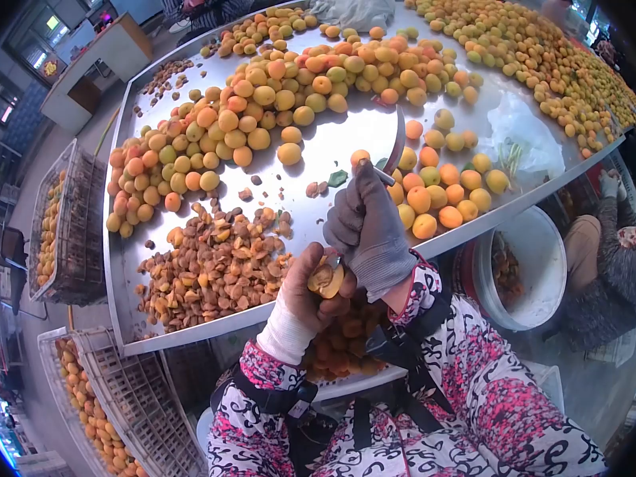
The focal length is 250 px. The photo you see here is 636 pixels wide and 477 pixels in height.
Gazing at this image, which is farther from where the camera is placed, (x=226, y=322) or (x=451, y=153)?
(x=451, y=153)

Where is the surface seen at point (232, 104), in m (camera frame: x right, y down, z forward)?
(-0.167, -0.267, 0.411)

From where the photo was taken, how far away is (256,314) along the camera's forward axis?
376mm

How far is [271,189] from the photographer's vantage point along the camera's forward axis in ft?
1.531

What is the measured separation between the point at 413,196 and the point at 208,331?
16.25 inches

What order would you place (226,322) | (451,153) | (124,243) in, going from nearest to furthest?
(226,322) < (451,153) < (124,243)

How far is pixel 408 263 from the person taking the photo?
23.6cm

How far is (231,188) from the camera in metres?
0.494

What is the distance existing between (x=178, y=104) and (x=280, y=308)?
73.8 centimetres

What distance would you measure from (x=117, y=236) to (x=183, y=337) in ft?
1.226

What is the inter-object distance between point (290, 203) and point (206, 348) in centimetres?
66.3

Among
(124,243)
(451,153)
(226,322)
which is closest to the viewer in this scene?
(226,322)

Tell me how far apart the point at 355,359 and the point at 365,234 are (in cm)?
42.0

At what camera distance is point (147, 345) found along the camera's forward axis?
1.189ft

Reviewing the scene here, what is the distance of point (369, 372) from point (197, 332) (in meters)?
0.401

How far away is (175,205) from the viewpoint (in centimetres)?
46.5

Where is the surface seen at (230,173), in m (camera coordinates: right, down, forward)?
(-0.195, -0.146, 0.511)

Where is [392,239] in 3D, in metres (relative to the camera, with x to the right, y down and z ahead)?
(0.070, 0.001, 0.225)

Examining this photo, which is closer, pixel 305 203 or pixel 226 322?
pixel 226 322

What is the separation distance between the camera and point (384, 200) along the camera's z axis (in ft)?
0.734

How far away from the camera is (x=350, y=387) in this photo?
18.54 inches

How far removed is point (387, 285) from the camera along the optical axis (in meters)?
0.242

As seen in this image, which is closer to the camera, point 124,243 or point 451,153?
point 451,153
